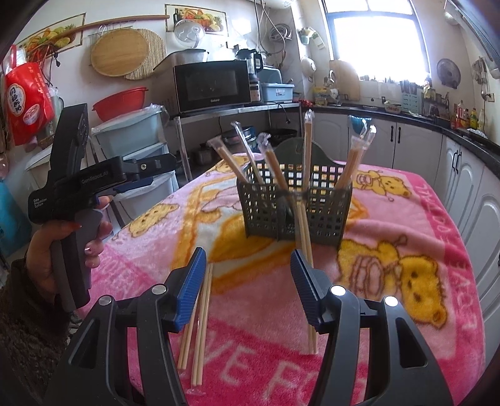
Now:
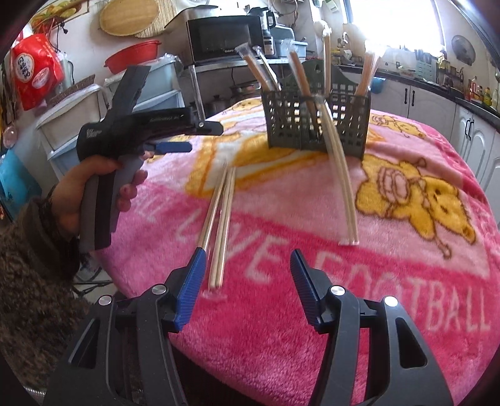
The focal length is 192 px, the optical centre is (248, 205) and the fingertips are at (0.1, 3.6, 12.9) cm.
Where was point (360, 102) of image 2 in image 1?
[339, 196]
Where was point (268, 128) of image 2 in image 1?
[244, 218]
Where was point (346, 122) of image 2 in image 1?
[325, 211]
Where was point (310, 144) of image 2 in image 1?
[287, 235]
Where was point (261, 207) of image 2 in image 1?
[234, 315]
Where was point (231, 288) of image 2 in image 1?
[208, 387]
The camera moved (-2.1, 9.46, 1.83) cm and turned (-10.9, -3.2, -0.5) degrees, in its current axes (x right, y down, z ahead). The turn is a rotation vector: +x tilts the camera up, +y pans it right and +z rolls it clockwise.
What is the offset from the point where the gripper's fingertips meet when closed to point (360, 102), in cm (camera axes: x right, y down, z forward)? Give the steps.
Match in image 1: (339, 196)
Lens distortion: too large to triangulate
Depth by eye ~ 21.9 cm
Right of the camera ~ 16.6 cm
Down from the camera ~ -15.2 cm
From the fingertips = (right, down, depth) - fingertips = (16.6, -15.2, 21.9) - (0.1, 3.6, 12.9) = (16.5, -18.8, 9.0) cm
Would the fingertips close on that exact spot? no
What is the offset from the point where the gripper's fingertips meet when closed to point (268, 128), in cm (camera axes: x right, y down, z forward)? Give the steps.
Match in image 1: (244, 218)
Lens distortion: too large to triangulate
Depth by eye ~ 32.0 cm
Right of the camera ~ 3.6 cm
Down from the camera ~ -13.6 cm
From the fingertips = (right, down, depth) - fingertips = (3.6, -13.6, 32.0) - (0.1, 3.6, 12.9) = (3.5, -17.2, 19.1) cm
Would the fingertips close on that exact spot? no
